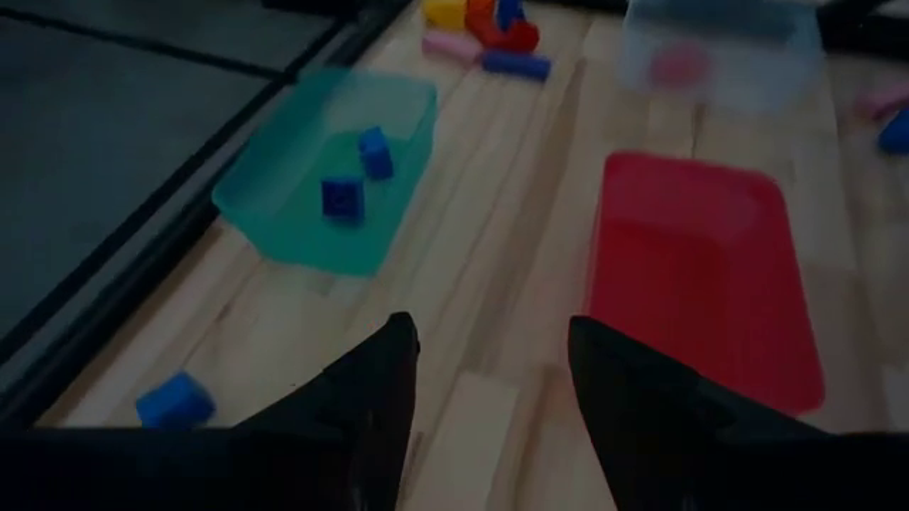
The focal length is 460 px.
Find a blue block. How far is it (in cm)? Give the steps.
Location: (343, 189)
Opposite edges: (323, 200), (364, 200)
Span in the image = 364 − 323 = 41 px
Physical span ≈ 3.5 cm
Depth = focal length × physical span ÷ span in the image = 460 × 3.5 ÷ 41 = 39.3 cm
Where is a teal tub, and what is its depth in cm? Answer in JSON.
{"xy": [301, 149], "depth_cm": 43.5}
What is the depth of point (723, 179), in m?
0.346
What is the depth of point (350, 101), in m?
0.442
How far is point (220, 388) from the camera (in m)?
0.315
